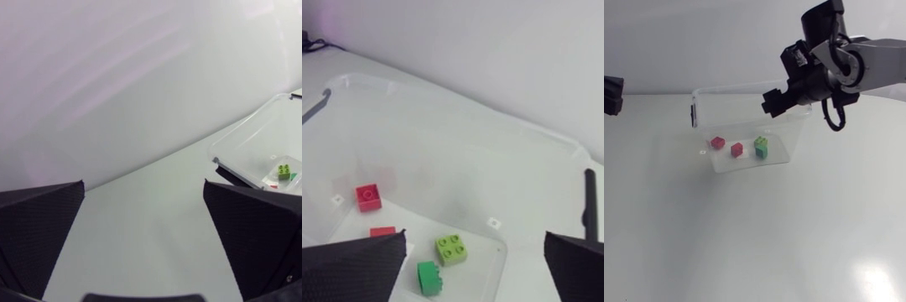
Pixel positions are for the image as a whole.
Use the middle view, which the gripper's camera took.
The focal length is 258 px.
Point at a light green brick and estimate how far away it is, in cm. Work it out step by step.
Position in the image: (455, 248)
Opposite edges: (445, 236), (457, 263)
Size in the image = sqrt((457 - 445)**2 + (263 - 236)**2) = 30 px
Physical size ~ 3.7 cm
Depth = focal length * physical size / size in the image = 258 * 3.7 / 30 = 31.8 cm
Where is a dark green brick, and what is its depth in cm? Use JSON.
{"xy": [429, 278], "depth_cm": 25.9}
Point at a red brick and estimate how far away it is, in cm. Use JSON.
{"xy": [368, 195], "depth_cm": 33.9}
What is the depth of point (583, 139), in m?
0.526
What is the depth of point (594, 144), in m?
0.517
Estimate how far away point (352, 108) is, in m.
0.266
